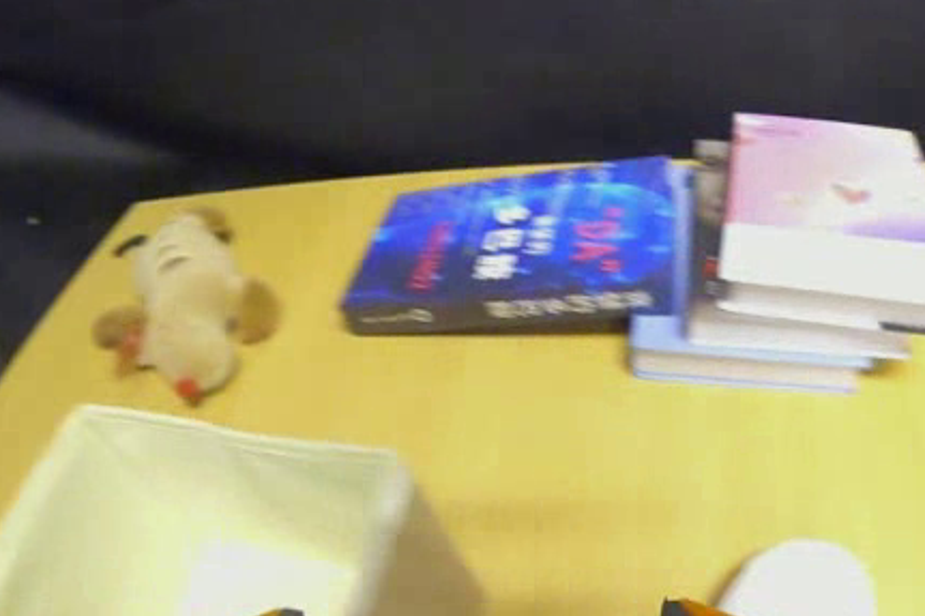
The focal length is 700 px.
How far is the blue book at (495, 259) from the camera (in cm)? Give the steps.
Physical span ≈ 27.7 cm
Edges: (352, 275), (693, 238)
Span in the image = √((693 - 352)² + (275 - 238)²) = 343 px
Distance = focal length × physical span / span in the image = 700 × 27.7 / 343 = 56.5 cm
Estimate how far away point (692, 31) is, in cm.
64.7
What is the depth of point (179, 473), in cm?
35.3
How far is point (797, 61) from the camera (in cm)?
65.6
